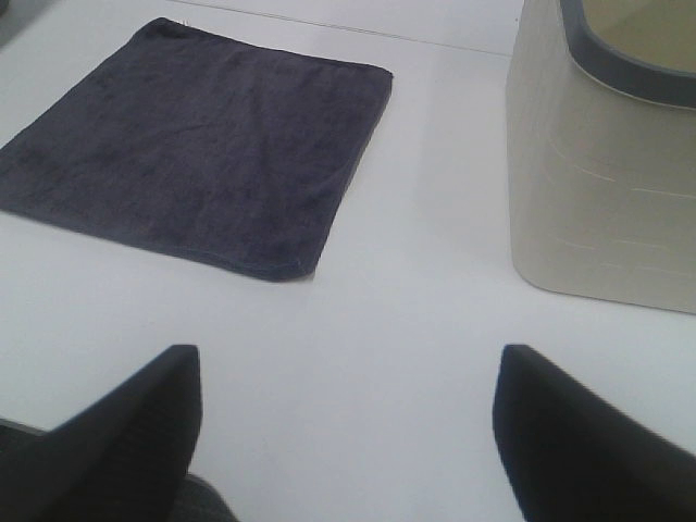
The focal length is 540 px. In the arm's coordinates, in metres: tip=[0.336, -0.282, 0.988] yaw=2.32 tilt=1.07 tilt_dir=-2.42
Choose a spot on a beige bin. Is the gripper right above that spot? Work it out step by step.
Beige bin: at (609, 196)
Spot straight below the gripper: below the picture
Offset right in the picture ≈ 0.178 m
Offset up in the picture ≈ 0.191 m
Picture right, in the arm's axes = (cos(yaw), sin(yaw)) = (cos(2.32), sin(2.32)) = (-0.681, 0.732)
Picture up, in the arm's axes = (-sin(yaw), cos(yaw)) = (-0.732, -0.681)
Move = offset right × picture right + offset up × picture up = 0.178 × (-0.681, 0.732) + 0.191 × (-0.732, -0.681) = (-0.261, 0.000) m
Goal = tip + move = (0.336, -0.282) + (-0.261, 0.000) = (0.075, -0.282) m
Length of the move = √((-0.261)² + 0.000²) = 0.261 m
Lined up (within 0.02 m)? 0.261 ≥ 0.02, so no
